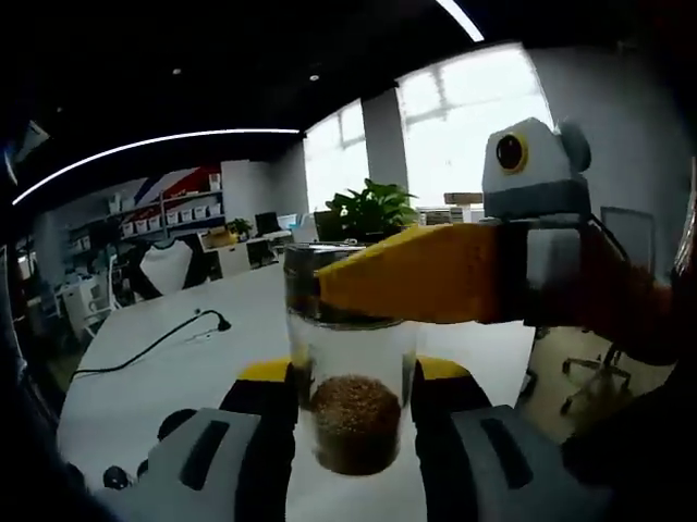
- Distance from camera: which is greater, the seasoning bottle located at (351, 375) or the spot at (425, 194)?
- My answer is the spot at (425, 194).
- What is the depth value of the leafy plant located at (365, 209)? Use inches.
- 35.9 in, roughly.
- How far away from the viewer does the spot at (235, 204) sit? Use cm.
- Close to 452.8 cm.
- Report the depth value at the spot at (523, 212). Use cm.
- It's roughly 11.3 cm from the lens.
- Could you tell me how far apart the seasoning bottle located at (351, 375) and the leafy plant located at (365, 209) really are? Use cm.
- They're about 87.1 cm apart.
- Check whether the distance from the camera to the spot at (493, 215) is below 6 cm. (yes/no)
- No
